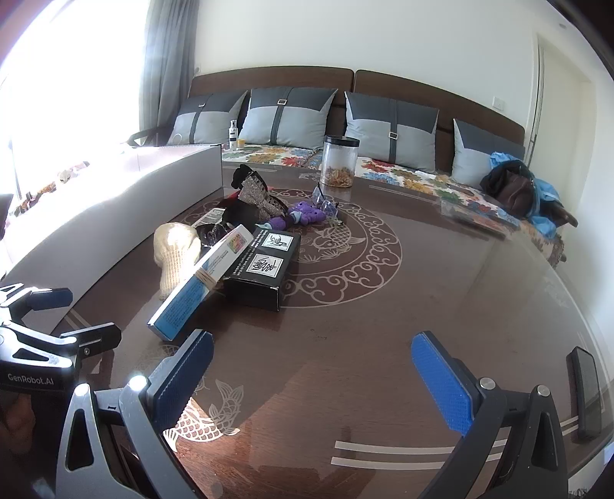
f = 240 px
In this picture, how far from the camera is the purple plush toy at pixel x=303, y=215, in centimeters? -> around 36.2 cm
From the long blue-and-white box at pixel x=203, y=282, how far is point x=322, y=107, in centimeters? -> around 135.2 cm
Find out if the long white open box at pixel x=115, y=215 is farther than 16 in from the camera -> no
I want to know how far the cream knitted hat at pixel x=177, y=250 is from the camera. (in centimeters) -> around 23.3 cm
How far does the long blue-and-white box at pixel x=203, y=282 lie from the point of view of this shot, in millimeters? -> around 194 mm
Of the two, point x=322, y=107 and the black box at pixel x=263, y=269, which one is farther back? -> point x=322, y=107
